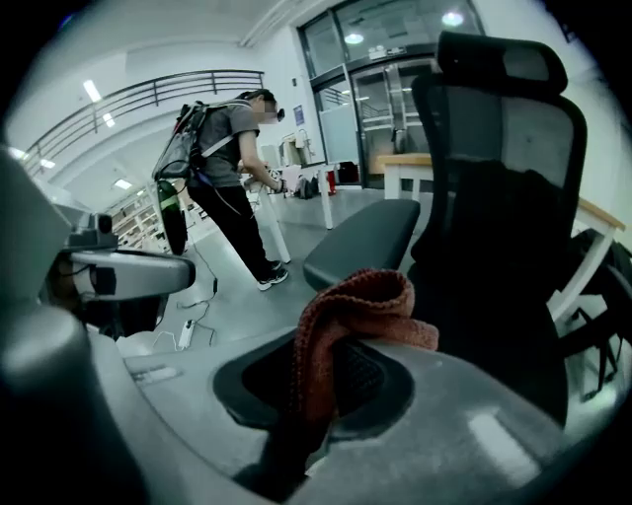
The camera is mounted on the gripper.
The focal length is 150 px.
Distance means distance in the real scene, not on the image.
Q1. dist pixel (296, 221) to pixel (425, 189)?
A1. About 2.40 m.

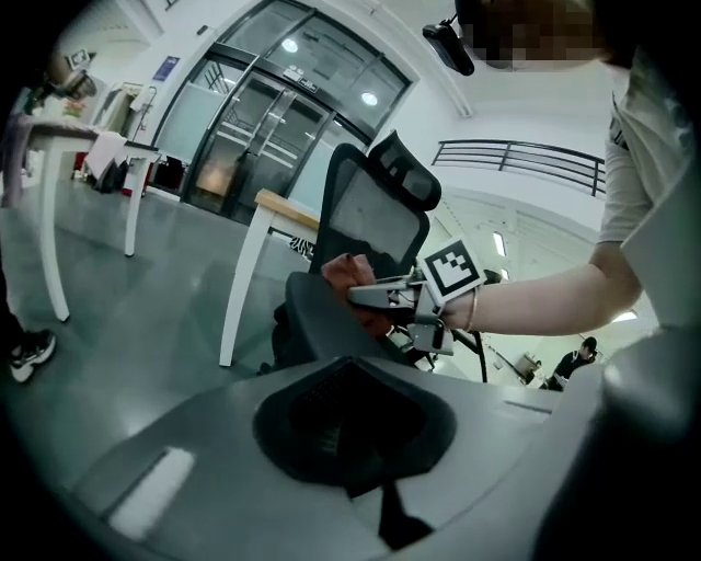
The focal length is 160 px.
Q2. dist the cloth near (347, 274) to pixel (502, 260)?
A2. About 6.33 m.

